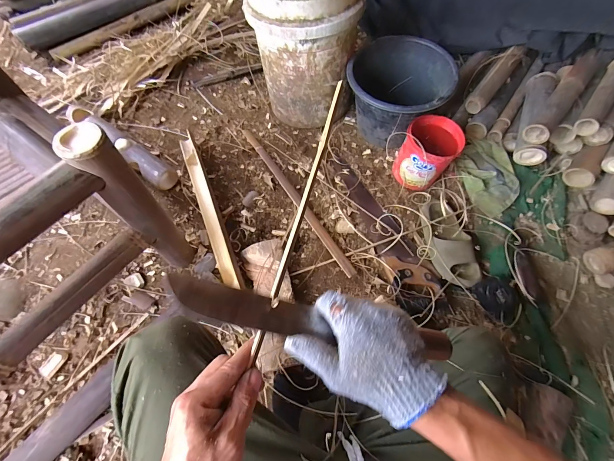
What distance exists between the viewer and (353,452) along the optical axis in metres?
0.421

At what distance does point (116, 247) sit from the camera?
0.569 metres

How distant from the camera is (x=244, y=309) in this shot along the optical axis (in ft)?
0.931

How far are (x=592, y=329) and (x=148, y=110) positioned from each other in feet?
4.599

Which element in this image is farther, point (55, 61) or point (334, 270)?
point (55, 61)

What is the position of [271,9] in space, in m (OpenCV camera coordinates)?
(-0.080, -0.501, 0.680)

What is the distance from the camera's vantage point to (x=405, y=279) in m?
0.725

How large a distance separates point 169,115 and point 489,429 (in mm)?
1119

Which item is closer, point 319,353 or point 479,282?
point 319,353

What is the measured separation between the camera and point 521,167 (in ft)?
2.875

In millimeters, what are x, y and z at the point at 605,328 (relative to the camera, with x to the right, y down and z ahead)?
(716, 234, 718)

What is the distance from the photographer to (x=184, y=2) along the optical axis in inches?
41.74

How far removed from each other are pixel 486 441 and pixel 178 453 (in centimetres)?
25.9

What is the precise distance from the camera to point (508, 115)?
2.987 ft

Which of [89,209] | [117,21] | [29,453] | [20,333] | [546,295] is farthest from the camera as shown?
[117,21]

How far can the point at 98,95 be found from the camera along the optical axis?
969mm

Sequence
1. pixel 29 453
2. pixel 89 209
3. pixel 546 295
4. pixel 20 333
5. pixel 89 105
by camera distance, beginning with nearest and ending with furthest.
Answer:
1. pixel 20 333
2. pixel 29 453
3. pixel 546 295
4. pixel 89 209
5. pixel 89 105

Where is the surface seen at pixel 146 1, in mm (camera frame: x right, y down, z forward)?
(-598, -854, 1117)

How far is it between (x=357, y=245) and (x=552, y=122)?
574mm

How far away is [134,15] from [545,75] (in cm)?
141.6

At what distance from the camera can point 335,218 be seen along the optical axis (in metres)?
0.820

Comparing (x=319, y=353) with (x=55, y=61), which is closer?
(x=319, y=353)

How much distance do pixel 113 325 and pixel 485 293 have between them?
0.860 m
